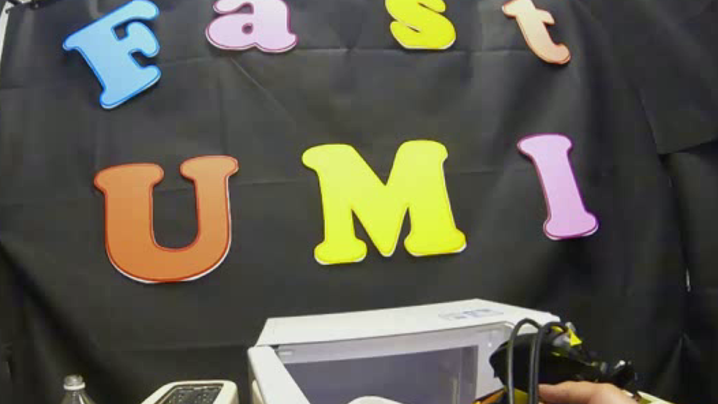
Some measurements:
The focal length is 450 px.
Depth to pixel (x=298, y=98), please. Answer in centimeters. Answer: 103
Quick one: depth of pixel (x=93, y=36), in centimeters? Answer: 96
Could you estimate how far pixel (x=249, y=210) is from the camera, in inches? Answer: 36
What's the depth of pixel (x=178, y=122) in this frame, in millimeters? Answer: 948
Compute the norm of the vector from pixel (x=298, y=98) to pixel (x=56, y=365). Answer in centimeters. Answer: 91
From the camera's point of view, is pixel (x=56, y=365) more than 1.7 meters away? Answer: no
